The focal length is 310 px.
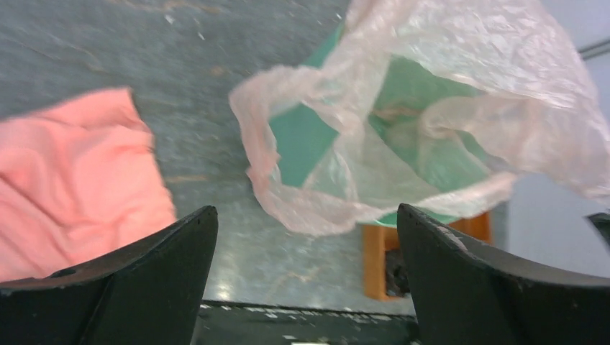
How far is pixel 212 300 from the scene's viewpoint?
1.435ft

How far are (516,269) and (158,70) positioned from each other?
47.8cm

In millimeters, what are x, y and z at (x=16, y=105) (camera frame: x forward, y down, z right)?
(354, -78, -336)

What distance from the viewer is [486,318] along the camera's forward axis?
0.074 m

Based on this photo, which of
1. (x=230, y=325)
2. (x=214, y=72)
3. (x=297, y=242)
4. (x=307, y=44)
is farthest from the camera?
(x=307, y=44)

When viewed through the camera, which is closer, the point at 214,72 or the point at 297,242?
the point at 214,72

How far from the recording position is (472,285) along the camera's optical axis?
0.080 m

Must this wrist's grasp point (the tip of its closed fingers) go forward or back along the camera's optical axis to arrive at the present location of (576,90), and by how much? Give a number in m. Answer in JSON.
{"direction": "forward", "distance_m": 0.106}

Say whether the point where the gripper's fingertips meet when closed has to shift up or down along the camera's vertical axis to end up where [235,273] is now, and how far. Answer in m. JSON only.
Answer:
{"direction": "down", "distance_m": 0.129}

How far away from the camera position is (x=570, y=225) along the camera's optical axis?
29.82 inches

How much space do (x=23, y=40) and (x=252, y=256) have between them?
0.394 m

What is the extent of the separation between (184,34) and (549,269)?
0.511 metres

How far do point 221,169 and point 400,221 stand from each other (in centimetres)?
36.8

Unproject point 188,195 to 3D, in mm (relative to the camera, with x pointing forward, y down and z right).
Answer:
(437, 31, -171)

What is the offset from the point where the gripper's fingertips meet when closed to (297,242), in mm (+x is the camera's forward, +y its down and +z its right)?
(364, 95, -19)

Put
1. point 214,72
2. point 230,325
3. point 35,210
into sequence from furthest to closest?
1. point 214,72
2. point 230,325
3. point 35,210

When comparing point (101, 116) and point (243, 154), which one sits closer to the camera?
point (101, 116)

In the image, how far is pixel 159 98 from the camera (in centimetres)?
43.2

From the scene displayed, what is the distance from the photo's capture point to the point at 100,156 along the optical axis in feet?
1.168

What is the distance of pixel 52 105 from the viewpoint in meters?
0.370

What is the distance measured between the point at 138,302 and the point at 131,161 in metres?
0.342

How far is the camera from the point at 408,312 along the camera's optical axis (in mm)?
618

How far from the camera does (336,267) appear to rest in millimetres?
546

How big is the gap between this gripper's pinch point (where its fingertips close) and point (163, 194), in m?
0.302

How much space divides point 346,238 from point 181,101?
0.355 meters

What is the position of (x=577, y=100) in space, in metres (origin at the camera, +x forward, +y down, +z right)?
(0.257, -0.061, 0.224)
